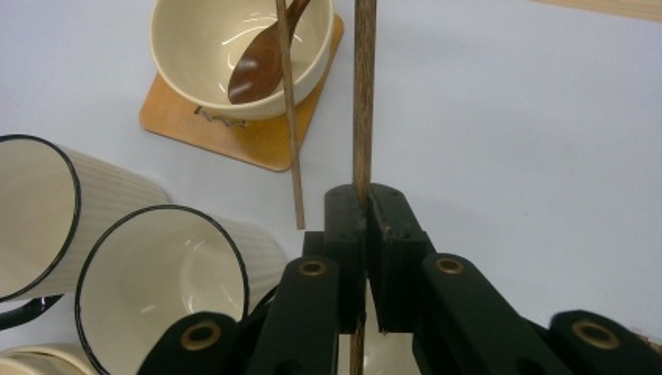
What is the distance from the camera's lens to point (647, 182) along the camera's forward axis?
236 millimetres

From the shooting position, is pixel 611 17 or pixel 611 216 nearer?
pixel 611 216

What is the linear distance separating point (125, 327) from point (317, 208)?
0.14 meters

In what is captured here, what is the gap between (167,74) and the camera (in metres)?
0.21

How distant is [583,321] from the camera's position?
0.06 m

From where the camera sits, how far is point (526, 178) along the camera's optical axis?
24.5cm

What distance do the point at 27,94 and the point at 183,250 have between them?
8.57 inches

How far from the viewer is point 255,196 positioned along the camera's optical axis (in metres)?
0.26

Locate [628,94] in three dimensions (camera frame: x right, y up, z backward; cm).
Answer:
(22.0, 7.0, -24.8)

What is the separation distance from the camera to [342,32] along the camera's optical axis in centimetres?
27.8

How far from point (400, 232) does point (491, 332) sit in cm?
3.1

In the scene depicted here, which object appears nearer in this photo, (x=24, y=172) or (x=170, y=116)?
(x=24, y=172)

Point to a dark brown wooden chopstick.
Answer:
(361,94)

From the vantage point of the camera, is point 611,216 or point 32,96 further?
point 32,96

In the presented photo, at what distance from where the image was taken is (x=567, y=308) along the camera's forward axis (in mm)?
228

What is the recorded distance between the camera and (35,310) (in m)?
0.23

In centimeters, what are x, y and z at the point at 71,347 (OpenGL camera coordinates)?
(-15.6, -9.6, -20.3)

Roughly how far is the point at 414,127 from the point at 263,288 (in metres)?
0.16
